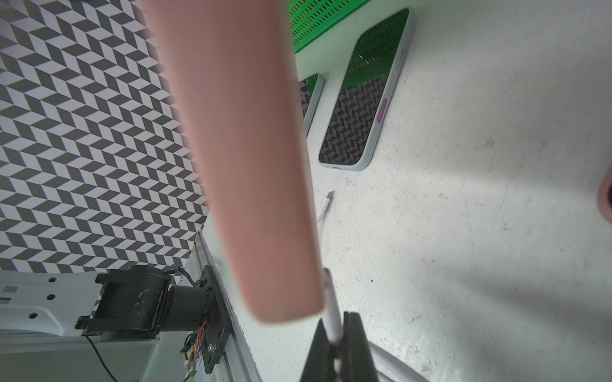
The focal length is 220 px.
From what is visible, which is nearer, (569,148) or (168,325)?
(569,148)

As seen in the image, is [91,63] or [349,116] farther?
[91,63]

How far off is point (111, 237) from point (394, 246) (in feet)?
2.165

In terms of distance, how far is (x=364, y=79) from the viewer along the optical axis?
220 mm

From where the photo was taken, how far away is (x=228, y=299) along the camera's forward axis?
323 mm

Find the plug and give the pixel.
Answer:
[330,306]

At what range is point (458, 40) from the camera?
160 mm

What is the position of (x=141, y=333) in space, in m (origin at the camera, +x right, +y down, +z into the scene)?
(-0.210, 0.172, 0.286)

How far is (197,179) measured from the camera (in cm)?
59.9

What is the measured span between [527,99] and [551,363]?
0.121 m

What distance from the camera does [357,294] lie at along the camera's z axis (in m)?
0.165

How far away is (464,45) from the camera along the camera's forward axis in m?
0.155

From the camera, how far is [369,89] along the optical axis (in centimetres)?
20.8

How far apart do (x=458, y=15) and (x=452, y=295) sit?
0.626 feet

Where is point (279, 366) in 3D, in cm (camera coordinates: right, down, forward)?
(-2.5, 15.6, 20.5)

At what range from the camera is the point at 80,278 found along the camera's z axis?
26.6cm

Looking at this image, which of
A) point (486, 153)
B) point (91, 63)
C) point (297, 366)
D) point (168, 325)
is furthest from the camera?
point (91, 63)

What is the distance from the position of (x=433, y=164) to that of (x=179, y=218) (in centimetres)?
63.1
